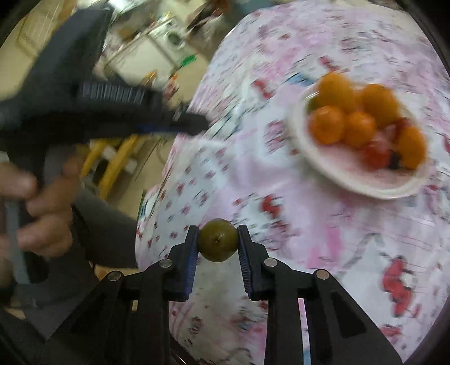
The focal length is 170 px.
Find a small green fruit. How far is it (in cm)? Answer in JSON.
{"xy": [218, 239], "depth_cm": 10.5}
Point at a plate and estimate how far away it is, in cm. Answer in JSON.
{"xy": [351, 179], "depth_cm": 13.0}
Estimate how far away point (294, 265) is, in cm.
13.7
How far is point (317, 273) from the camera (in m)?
0.065
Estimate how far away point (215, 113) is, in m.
0.259
